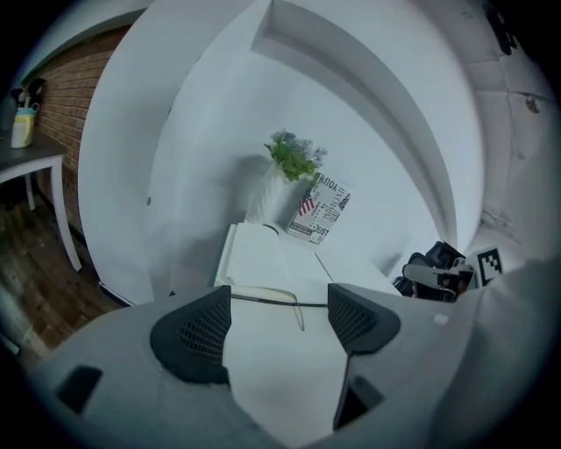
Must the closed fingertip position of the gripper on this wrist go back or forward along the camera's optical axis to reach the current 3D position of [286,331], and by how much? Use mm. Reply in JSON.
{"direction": "forward", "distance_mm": 55}

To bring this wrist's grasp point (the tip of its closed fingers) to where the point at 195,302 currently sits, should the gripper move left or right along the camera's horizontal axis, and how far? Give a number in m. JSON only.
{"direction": "left", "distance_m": 0.050}

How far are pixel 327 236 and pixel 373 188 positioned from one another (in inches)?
13.04

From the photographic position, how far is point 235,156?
418mm

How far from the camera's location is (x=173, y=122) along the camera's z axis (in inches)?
8.50

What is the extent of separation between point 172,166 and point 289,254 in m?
0.423

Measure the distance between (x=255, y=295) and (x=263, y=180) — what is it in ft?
0.999

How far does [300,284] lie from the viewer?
0.266 meters

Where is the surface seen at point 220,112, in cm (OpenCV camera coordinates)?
(-20.3, -37.1, 34.6)

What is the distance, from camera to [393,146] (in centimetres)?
47.9

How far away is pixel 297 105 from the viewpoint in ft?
1.228

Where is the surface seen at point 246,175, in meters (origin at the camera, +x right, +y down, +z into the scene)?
(-0.122, -0.169, 0.452)

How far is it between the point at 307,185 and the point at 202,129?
16.71 inches

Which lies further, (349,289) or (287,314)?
(287,314)

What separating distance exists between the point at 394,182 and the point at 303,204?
54.9cm

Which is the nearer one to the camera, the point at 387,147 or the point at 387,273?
the point at 387,147

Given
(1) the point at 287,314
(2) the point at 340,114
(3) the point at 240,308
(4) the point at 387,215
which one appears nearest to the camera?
(3) the point at 240,308

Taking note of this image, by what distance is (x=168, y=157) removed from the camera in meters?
0.266

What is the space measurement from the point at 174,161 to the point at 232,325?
42.5cm

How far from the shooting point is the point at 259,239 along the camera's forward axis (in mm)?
306

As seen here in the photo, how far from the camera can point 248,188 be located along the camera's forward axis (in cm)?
47.0

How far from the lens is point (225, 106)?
0.340 metres

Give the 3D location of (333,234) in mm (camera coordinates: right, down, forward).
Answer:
(258, 57, 622)

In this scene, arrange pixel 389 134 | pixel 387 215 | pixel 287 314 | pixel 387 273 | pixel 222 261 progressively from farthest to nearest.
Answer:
pixel 387 273
pixel 387 215
pixel 389 134
pixel 222 261
pixel 287 314

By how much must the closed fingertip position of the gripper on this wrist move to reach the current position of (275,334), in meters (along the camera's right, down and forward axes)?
(-0.015, 0.104, 0.044)

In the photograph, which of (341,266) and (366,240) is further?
(366,240)

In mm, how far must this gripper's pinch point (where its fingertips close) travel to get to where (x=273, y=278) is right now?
115
